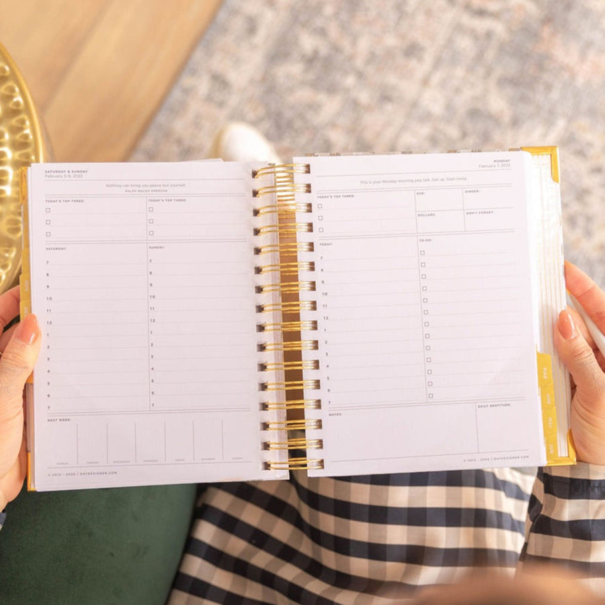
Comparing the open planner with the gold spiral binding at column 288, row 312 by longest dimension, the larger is the open planner.
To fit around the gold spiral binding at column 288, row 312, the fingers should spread 39 mm.
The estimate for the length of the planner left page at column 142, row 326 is 219 mm.
